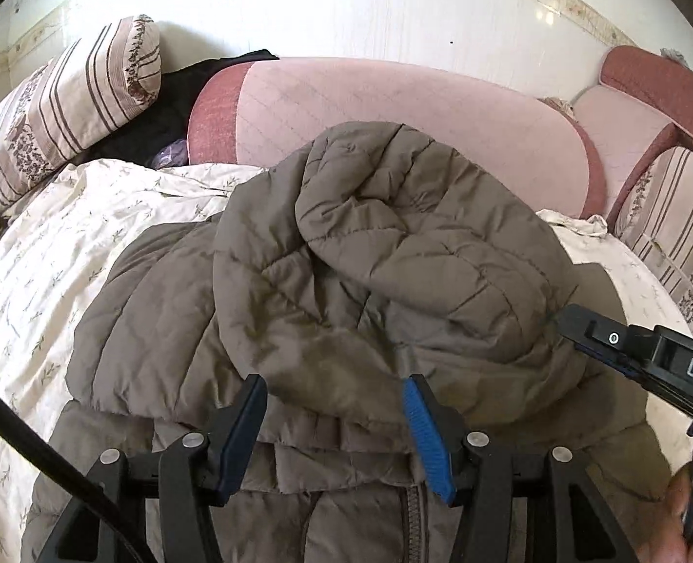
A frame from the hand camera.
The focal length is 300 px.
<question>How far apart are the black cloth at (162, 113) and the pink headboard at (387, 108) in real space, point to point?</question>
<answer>Around 388 mm, point to point.</answer>
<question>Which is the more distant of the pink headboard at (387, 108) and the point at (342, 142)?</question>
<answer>The pink headboard at (387, 108) is more distant.</answer>
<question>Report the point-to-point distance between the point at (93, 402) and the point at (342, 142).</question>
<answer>They're about 238 mm apart.</answer>
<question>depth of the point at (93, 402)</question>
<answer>121 mm, roughly.</answer>
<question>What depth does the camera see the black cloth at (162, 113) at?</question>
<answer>I'd estimate 402 mm.</answer>
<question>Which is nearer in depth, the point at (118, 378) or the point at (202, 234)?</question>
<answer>Going with the point at (118, 378).</answer>
